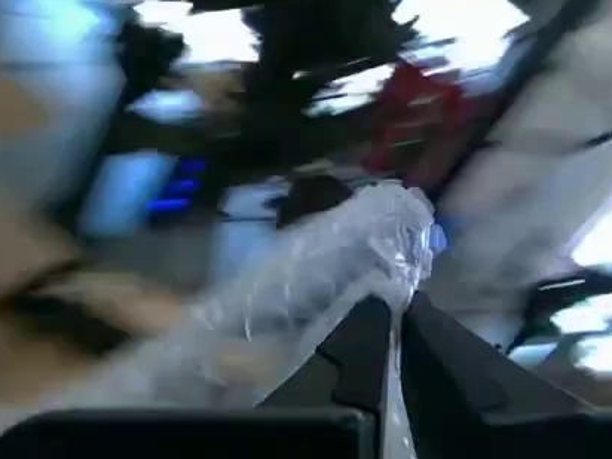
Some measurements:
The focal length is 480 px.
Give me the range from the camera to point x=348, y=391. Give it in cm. Approx. 6.2 cm.
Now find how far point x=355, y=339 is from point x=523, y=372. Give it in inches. Approx. 1.0 in.
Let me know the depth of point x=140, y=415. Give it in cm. Approx. 3.7 cm.
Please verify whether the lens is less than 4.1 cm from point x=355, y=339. Nope.
